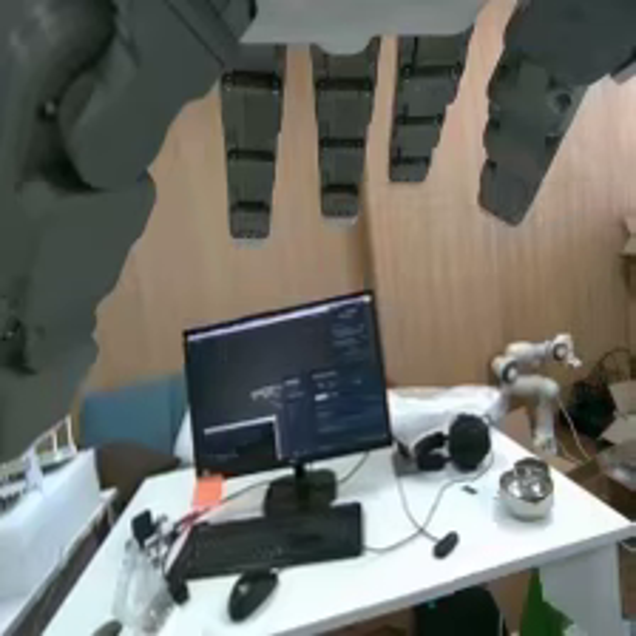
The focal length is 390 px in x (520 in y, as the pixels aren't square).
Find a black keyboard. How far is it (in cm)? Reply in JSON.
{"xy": [333, 532], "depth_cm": 87.8}
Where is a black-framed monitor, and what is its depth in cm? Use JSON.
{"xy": [296, 387], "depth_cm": 105.0}
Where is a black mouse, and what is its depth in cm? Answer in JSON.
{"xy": [251, 591], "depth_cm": 72.5}
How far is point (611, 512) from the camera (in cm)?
79.1
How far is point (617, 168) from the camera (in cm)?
288.2
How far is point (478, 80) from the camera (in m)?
2.691
